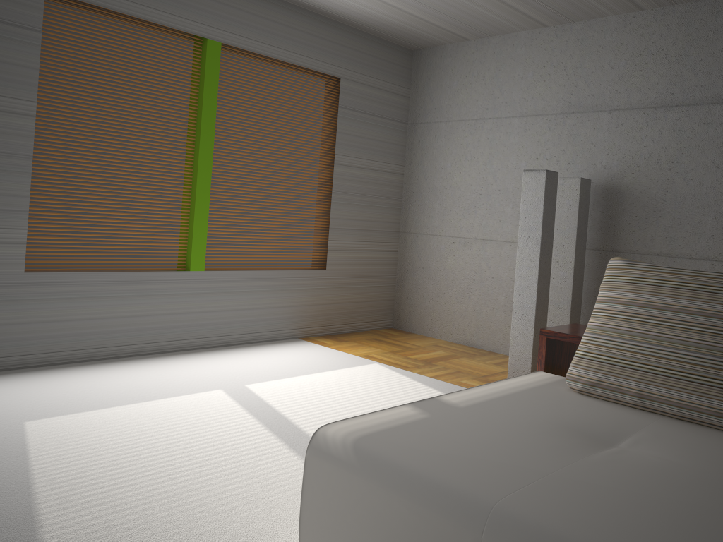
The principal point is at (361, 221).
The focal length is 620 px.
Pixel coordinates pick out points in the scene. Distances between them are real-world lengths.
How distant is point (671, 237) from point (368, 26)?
136 inches

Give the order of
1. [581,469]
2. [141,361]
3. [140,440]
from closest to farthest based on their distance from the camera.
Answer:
1. [581,469]
2. [140,440]
3. [141,361]

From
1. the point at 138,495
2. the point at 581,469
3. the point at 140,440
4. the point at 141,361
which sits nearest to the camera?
the point at 581,469

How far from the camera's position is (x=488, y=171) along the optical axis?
20.5ft

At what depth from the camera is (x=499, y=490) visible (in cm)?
165

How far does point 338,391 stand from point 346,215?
2432 millimetres

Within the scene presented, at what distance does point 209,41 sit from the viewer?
518 cm

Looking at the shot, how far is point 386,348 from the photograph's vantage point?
591cm

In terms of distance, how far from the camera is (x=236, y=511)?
2502 millimetres

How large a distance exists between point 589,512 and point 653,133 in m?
4.31

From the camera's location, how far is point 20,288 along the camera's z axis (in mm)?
4249

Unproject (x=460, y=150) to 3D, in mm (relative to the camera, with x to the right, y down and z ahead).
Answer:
(1035, -735, 6510)

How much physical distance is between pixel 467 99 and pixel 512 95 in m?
0.53

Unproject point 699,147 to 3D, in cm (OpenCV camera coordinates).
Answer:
(266, -58, 492)

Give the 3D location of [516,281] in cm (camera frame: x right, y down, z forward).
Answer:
(122, 47, 491)

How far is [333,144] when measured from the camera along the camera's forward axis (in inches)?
250

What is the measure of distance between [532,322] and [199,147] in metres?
3.02

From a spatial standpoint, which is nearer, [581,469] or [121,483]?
[581,469]

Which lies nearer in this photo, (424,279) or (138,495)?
(138,495)

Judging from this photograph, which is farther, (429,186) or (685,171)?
(429,186)

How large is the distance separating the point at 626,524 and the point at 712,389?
1.08 metres

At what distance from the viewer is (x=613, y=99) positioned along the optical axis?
5.41 meters

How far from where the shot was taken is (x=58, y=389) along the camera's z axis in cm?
390
